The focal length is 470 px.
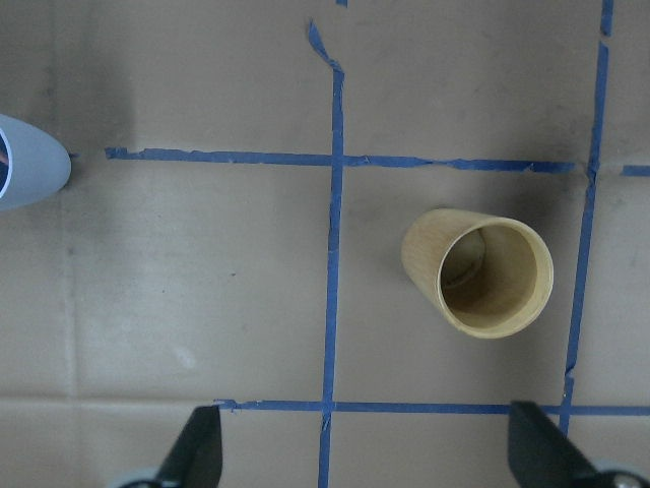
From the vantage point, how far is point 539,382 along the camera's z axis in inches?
18.13

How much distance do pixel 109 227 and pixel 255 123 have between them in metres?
0.165

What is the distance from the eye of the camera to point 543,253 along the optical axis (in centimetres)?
31.4

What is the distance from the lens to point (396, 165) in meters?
0.427

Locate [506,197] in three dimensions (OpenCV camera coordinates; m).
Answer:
(0.162, -0.040, 0.434)

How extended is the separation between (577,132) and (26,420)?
59.0cm

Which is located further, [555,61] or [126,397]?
[126,397]

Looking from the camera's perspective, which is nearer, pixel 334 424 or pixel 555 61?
pixel 555 61

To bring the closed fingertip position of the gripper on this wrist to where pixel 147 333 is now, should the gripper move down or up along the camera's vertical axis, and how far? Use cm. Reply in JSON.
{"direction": "down", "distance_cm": 2.8}

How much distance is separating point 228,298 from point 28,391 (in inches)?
8.51

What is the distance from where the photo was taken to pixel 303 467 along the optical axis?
468 millimetres

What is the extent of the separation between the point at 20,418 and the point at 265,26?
1.438ft

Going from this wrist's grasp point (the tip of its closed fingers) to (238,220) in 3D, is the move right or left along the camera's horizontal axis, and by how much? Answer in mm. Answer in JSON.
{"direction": "left", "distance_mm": 96}

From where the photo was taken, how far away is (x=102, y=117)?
41.7 cm

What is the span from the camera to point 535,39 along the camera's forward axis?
1.361ft

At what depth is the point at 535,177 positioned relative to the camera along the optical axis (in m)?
0.432

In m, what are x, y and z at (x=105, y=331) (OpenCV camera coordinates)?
(-0.214, 0.086, 0.444)

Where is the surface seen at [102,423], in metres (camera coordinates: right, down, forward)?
(-0.224, 0.178, 0.458)

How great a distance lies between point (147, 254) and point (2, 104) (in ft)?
0.599

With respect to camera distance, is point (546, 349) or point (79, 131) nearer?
point (79, 131)

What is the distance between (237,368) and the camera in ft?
1.483

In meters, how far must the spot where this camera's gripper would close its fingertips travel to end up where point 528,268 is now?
0.221

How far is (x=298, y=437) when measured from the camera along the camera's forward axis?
46.3 cm

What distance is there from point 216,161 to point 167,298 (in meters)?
0.137

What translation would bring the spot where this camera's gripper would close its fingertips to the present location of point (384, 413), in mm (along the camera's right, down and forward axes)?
(42, 110, 302)
